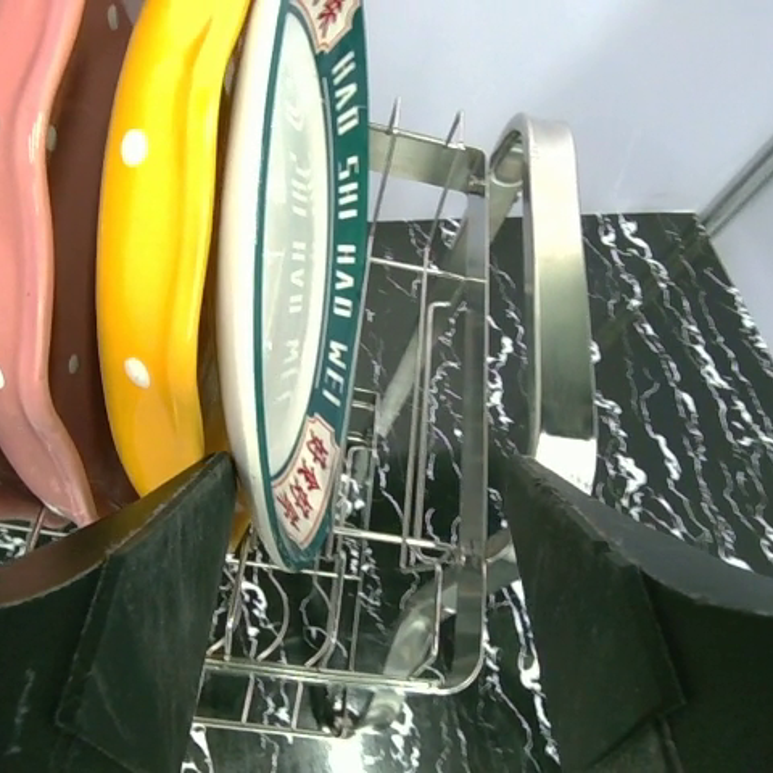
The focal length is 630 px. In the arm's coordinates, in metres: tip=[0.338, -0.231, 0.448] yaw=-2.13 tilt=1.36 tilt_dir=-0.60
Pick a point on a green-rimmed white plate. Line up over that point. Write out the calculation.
Green-rimmed white plate: pixel (287, 290)
Spot straight below the gripper: (273, 655)
Gap right in the picture: about -0.023 m (measured parallel to the ground, though from here the point appears right of the landing spot)
Gap up in the picture: about 0.087 m
Picture right, in the arm's axes = (cos(yaw), sin(yaw)) = (cos(-2.13), sin(-2.13)) = (-0.531, -0.848)
Picture up, in the arm's axes = (-sin(yaw), cos(yaw)) = (0.848, -0.531)
Move = gap right * picture right + gap up * picture up = -0.023 * (-0.531, -0.848) + 0.087 * (0.848, -0.531) = (0.086, -0.027) m
Goal = tip + move = (0.338, -0.231) + (0.086, -0.027) = (0.424, -0.258) m
Length of the move = sqrt(0.086^2 + (-0.027)^2) = 0.090 m
Lined up to begin with (within 0.02 m)? 0.090 >= 0.02, so no
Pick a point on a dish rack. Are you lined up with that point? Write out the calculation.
Dish rack: pixel (549, 290)
Spot straight below the gripper: (273, 655)
Gap right in the picture: about 0.065 m
Gap up in the picture: about 0.079 m
Picture right, in the arm's axes = (cos(yaw), sin(yaw)) = (cos(-2.13), sin(-2.13)) = (-0.531, -0.848)
Picture up, in the arm's axes = (-sin(yaw), cos(yaw)) = (0.848, -0.531)
Move = gap right * picture right + gap up * picture up = 0.065 * (-0.531, -0.848) + 0.079 * (0.848, -0.531) = (0.032, -0.097) m
Goal = tip + move = (0.338, -0.231) + (0.032, -0.097) = (0.370, -0.328) m
Length of the move = sqrt(0.032^2 + (-0.097)^2) = 0.102 m
Lined up (within 0.02 m)? 0.102 >= 0.02, so no
